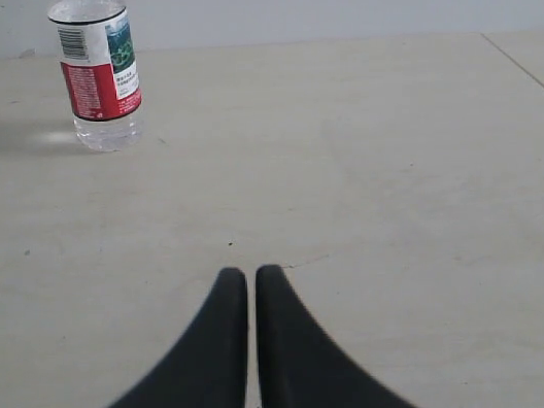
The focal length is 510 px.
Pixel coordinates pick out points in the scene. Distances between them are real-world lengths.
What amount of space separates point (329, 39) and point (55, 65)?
344mm

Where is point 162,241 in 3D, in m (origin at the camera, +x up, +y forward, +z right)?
(-0.027, 0.371, -0.080)

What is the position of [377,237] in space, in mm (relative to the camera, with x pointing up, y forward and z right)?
(-24, 376, 77)

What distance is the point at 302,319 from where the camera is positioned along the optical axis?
0.09m

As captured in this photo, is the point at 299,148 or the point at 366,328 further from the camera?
the point at 299,148

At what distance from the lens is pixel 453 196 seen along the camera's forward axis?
16.25 inches

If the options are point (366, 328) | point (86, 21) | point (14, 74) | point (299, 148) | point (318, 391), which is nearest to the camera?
point (318, 391)

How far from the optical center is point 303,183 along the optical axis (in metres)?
0.42

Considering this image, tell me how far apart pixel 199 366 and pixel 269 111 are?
453 mm

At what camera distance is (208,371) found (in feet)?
0.25

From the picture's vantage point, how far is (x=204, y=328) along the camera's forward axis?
0.09 meters

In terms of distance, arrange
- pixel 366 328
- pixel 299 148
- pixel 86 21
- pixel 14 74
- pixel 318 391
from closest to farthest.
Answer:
pixel 318 391, pixel 366 328, pixel 86 21, pixel 299 148, pixel 14 74

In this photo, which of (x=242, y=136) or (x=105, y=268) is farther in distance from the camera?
(x=242, y=136)

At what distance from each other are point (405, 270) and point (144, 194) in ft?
0.69

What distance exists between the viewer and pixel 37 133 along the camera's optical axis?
0.48 m

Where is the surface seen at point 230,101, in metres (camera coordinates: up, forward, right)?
(0.109, 0.532, -0.044)

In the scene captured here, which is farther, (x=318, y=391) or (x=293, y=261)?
(x=293, y=261)

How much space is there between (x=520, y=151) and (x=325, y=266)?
23.1 cm

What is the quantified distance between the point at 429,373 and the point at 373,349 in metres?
0.03

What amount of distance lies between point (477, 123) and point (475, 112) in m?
0.02

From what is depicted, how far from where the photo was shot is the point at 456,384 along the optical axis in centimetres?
29.0

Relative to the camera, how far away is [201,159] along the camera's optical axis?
451mm

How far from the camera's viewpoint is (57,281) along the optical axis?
1.123 feet
